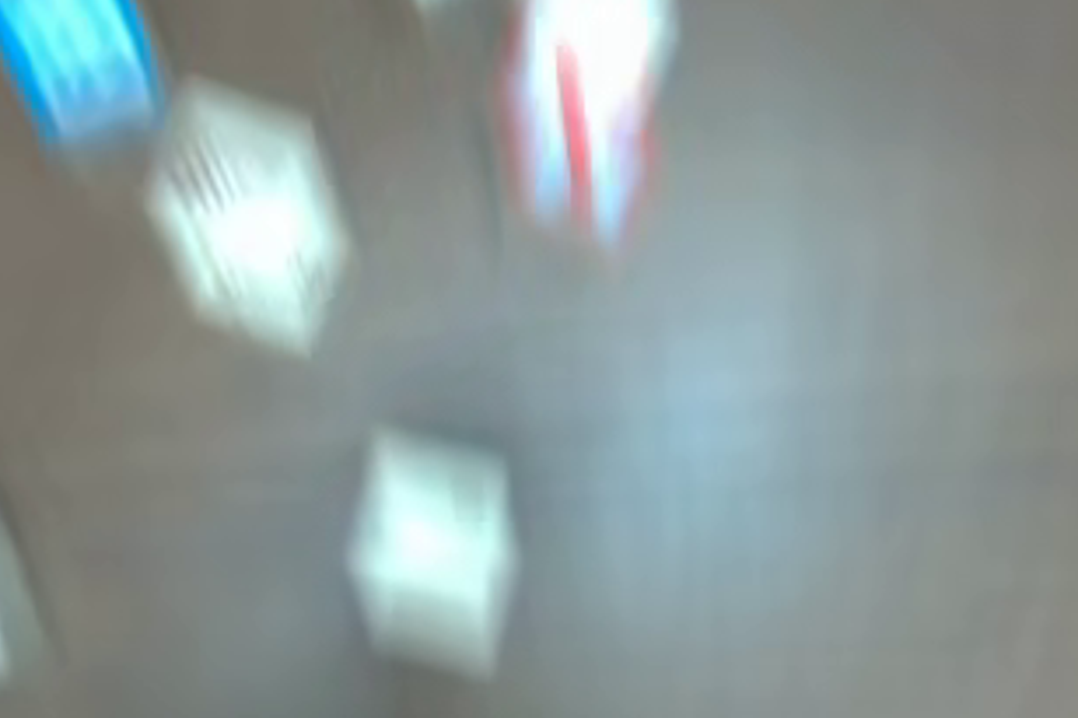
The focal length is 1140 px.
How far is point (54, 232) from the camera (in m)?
0.261
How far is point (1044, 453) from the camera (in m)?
0.263
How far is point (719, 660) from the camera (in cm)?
26.1
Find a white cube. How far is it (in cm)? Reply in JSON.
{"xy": [432, 551], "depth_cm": 23.2}
